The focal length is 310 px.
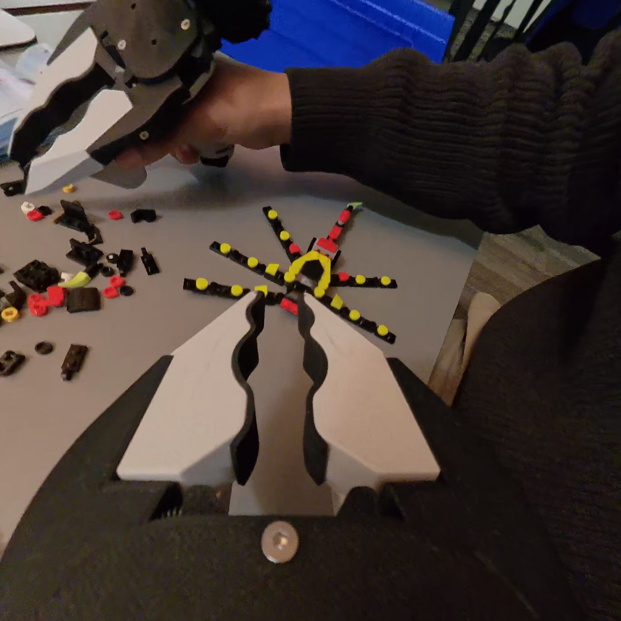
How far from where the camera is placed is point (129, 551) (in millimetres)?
45

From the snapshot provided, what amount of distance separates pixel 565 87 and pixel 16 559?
36.9cm

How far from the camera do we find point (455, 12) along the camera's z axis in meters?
1.325

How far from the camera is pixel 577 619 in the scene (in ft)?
0.152

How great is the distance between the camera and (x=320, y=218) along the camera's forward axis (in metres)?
0.310

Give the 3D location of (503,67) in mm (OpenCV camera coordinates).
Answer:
(139, -177, 255)

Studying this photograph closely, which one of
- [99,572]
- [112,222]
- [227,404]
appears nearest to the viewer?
[99,572]

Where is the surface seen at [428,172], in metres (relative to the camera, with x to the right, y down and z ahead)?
(0.095, -0.113, 0.277)

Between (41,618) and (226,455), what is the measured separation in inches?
1.36

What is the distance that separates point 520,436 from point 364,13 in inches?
24.55

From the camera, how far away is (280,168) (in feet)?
1.106

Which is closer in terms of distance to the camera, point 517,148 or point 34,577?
point 34,577

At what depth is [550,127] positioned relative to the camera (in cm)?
25.8

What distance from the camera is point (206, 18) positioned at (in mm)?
182

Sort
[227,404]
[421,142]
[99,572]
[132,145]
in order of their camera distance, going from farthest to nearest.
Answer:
1. [421,142]
2. [132,145]
3. [227,404]
4. [99,572]

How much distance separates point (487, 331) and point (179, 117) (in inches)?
11.26

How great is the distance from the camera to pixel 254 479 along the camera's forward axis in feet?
0.538

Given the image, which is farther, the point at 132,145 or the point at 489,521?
the point at 132,145

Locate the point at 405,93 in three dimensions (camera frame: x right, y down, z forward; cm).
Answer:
(6.7, -15.9, 24.8)

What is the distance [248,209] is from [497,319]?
9.19 inches

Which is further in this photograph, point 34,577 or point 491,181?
point 491,181

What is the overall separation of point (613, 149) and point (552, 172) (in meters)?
0.034

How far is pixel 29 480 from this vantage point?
0.435 ft
